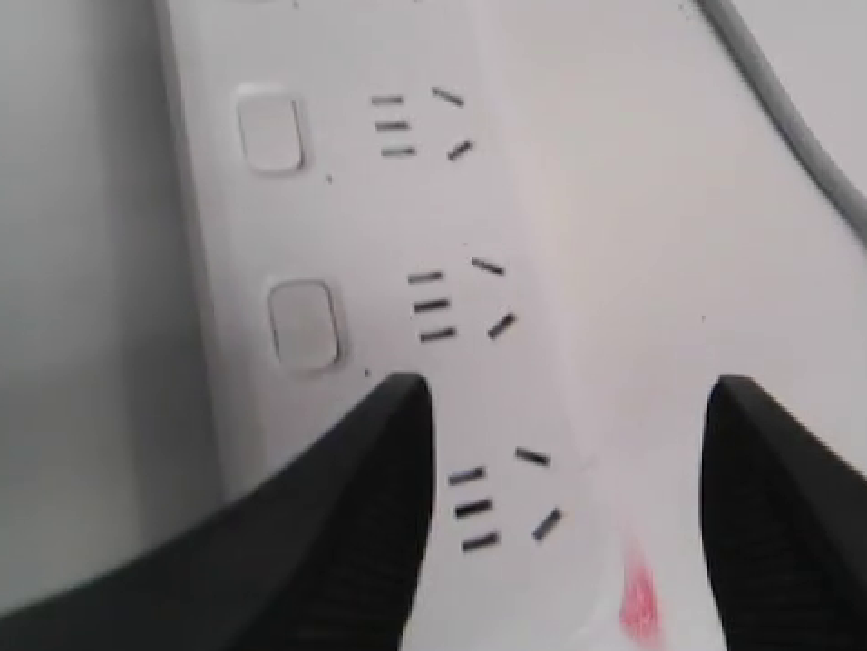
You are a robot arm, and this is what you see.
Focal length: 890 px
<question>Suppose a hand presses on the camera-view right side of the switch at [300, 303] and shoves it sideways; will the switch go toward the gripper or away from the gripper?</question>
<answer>away from the gripper</answer>
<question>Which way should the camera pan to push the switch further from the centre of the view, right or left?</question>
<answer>right</answer>
